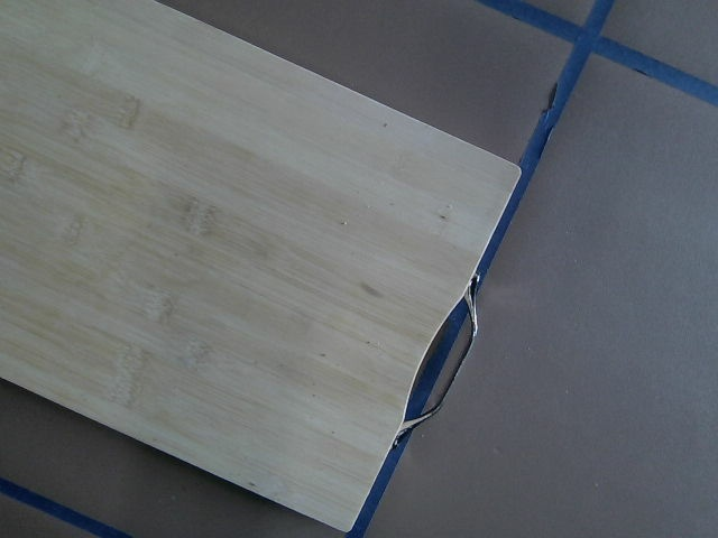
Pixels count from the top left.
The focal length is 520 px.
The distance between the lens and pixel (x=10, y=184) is thirty centimetres.
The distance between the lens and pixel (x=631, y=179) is thirty-one centimetres.
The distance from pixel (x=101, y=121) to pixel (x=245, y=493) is twenty-four centimetres.
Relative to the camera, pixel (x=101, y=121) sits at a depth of thirty centimetres.
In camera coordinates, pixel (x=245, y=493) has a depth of thirty-two centimetres.
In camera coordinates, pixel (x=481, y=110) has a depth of thirty centimetres.
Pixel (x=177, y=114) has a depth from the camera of thirty centimetres.
